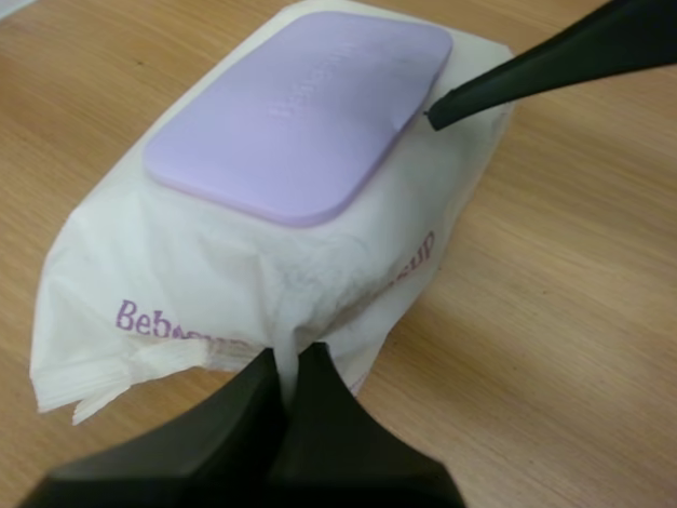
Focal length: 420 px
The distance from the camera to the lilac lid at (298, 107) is 6 in.
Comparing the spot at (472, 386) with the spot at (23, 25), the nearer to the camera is the spot at (472, 386).
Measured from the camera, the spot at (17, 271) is 8 in away.
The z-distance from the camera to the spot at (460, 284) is 8 in.
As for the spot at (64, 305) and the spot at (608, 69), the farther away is the spot at (64, 305).
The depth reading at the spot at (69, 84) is 11 in.
